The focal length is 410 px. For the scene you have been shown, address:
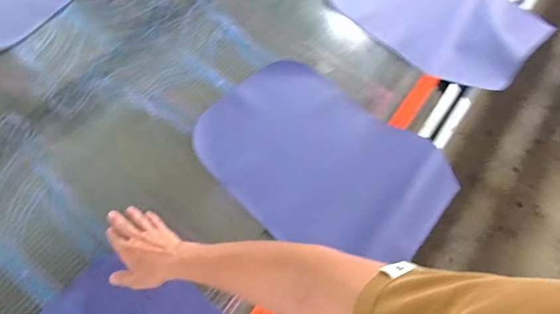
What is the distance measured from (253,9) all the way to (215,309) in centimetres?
68.6

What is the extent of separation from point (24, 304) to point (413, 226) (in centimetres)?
67.2

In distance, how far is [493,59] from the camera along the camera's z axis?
3.037ft

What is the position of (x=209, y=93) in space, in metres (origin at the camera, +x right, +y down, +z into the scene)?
(-0.149, -0.135, 0.871)

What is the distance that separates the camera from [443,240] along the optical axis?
1.57 m

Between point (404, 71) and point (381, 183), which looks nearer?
point (381, 183)

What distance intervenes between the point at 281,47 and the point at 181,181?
0.42 meters

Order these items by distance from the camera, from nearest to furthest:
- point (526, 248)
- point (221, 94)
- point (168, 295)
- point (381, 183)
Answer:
point (168, 295)
point (381, 183)
point (221, 94)
point (526, 248)

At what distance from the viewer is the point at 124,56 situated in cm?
90.3

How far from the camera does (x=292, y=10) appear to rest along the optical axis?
989 mm

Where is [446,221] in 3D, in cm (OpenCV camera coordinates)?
(63.2, 24.6, 157.5)

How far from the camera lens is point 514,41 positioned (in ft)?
3.06

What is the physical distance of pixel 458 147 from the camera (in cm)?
182.4

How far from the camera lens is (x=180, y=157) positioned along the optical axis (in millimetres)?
800

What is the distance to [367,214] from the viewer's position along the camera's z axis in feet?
2.48

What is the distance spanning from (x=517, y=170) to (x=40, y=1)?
1785mm

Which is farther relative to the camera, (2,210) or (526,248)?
(526,248)

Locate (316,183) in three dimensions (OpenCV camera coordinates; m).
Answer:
(0.069, 0.051, 0.780)

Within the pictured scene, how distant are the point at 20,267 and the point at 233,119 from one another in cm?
45.6

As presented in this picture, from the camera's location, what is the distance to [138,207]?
0.75 meters

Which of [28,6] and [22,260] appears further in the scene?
[28,6]

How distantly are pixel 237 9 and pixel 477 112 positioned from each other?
1.24 metres

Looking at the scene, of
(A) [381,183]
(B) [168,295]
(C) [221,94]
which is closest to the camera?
(B) [168,295]
